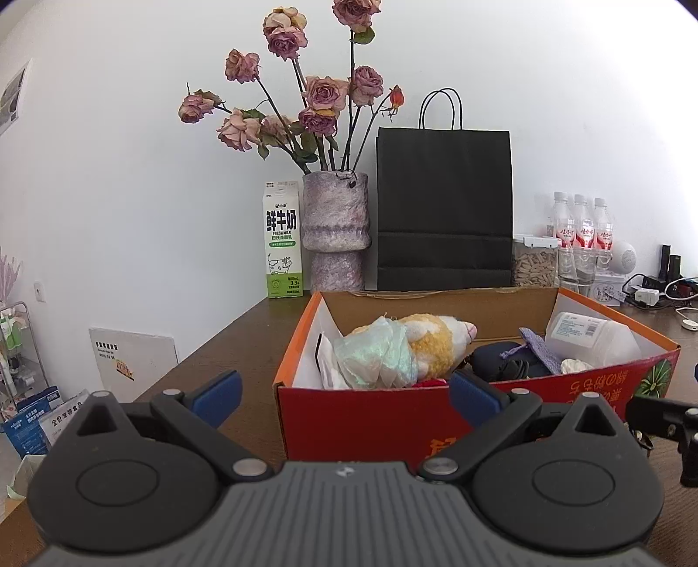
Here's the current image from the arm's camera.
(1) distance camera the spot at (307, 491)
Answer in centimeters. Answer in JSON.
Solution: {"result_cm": 5.1}
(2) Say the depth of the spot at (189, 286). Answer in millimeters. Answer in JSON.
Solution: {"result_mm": 778}
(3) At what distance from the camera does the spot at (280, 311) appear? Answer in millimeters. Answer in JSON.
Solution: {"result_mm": 554}
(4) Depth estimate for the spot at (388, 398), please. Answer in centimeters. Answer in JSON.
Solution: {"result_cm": 16.4}
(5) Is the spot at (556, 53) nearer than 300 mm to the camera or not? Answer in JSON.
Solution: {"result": false}
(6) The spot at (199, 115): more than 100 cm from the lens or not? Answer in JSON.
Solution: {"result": false}
